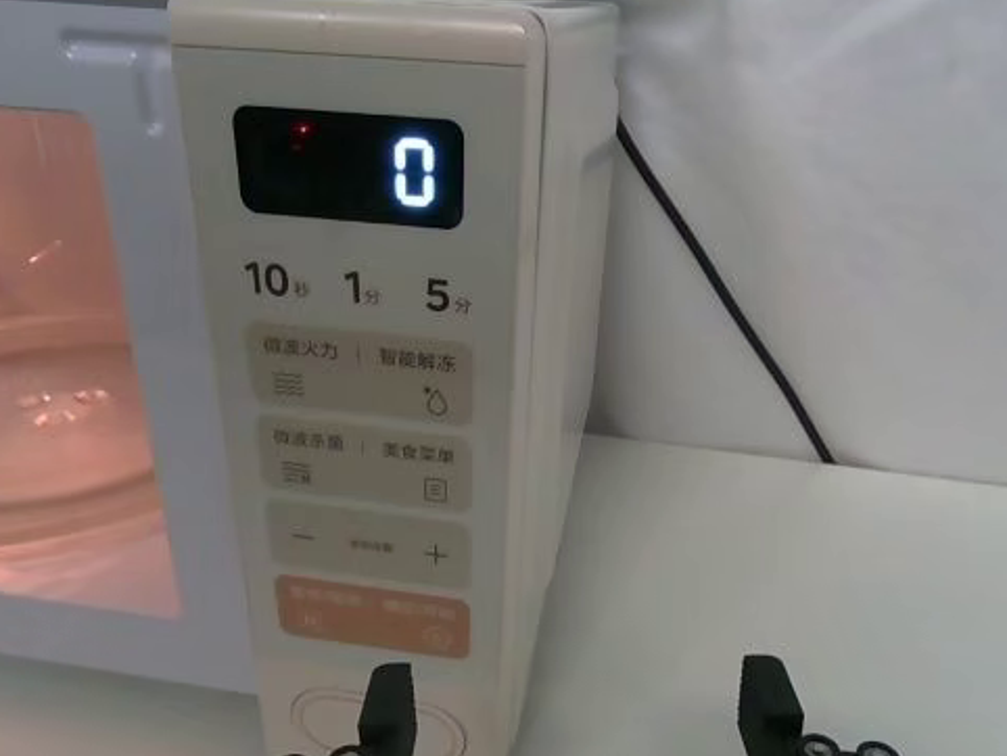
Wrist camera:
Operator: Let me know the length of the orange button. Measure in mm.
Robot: 59mm
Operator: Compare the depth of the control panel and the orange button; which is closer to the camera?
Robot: the control panel
